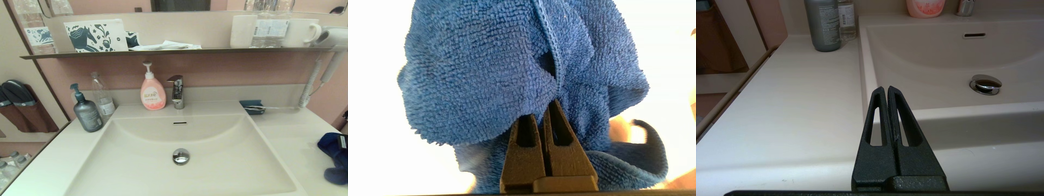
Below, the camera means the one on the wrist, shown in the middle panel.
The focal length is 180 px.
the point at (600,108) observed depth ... 12 centimetres
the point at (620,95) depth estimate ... 13 centimetres
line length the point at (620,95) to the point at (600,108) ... 2 centimetres
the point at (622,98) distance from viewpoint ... 13 centimetres
